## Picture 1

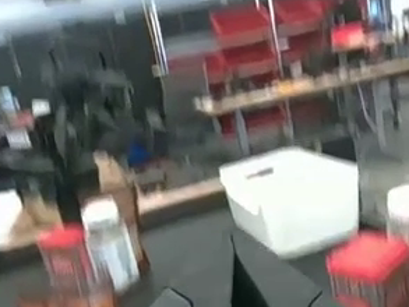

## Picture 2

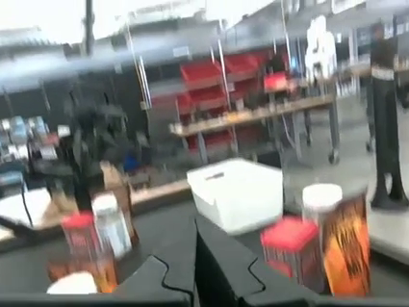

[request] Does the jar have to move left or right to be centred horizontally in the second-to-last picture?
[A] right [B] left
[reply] [A] right
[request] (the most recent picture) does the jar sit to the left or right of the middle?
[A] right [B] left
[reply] [B] left
